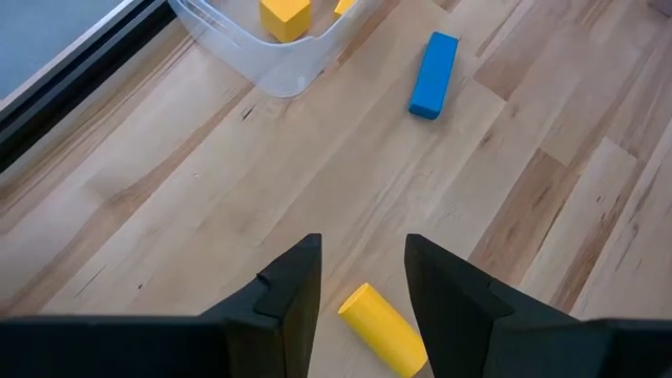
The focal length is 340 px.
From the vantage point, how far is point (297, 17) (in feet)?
0.885

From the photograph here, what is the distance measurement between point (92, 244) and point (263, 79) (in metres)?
0.174

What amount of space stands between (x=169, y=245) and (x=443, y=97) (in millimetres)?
242

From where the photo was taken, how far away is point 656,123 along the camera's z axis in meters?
0.308

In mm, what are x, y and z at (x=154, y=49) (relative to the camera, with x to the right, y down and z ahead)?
(-154, -119, 282)

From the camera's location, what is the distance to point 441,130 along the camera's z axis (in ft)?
0.944

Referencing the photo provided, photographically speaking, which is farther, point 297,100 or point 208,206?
point 297,100

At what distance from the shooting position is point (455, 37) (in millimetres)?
312

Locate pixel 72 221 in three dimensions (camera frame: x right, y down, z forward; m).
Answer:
(-0.192, 0.021, 0.244)

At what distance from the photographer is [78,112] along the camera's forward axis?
26.3 cm

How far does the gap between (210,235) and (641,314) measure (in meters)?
0.339

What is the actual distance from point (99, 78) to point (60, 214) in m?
0.110

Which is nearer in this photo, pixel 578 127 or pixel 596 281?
pixel 596 281

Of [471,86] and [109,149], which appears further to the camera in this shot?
[471,86]

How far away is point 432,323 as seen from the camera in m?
0.085

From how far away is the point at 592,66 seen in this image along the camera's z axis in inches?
12.49

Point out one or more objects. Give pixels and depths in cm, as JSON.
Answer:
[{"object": "yellow cylinder block", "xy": [384, 331], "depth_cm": 22.2}]

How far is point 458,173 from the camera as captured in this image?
28.0 cm
